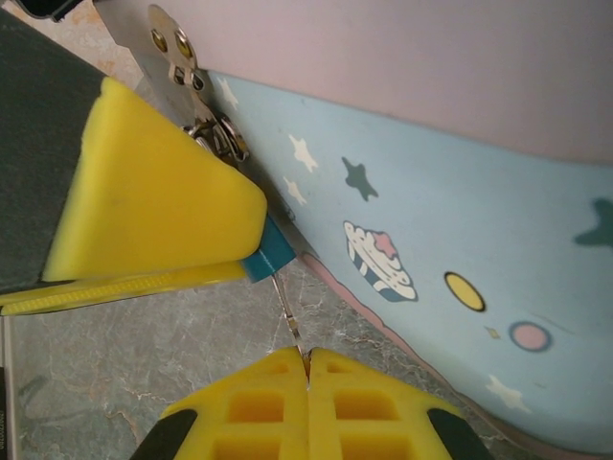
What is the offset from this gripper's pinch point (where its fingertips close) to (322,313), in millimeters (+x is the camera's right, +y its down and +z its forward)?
(5, 4, 74)

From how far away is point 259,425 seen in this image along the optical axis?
2.37 inches

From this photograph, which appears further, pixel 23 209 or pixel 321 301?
pixel 321 301

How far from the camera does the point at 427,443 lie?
55 mm

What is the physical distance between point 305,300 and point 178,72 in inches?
4.71

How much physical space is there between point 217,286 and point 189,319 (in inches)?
1.12

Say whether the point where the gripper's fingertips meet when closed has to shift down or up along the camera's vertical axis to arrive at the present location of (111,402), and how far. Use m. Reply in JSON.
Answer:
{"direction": "down", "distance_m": 0.080}

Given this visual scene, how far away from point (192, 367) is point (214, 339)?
20mm

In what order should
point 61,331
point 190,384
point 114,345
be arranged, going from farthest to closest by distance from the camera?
1. point 61,331
2. point 114,345
3. point 190,384

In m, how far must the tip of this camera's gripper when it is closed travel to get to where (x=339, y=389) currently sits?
0.023

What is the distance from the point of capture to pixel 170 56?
82 millimetres

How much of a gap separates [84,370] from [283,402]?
28.2cm

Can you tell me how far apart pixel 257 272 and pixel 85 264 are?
37 mm

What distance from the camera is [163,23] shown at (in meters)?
0.076

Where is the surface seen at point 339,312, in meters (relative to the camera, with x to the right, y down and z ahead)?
(0.013, 0.037, 0.162)

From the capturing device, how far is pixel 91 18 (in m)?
0.521

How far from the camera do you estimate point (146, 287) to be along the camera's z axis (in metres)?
0.090

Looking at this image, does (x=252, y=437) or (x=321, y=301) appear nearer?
(x=252, y=437)

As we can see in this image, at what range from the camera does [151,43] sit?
8.8 cm

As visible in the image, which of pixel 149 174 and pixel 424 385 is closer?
pixel 149 174

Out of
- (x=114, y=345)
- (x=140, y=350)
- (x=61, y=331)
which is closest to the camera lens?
(x=140, y=350)

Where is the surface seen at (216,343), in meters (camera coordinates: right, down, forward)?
(-0.051, 0.063, 0.203)

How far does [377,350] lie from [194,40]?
12.1 centimetres

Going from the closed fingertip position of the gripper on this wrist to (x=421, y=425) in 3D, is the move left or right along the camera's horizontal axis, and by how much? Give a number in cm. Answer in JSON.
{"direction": "right", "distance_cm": 1.8}

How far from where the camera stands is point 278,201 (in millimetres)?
89

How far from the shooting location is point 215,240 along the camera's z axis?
75mm

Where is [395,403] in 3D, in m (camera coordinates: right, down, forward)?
(0.015, 0.032, 0.067)
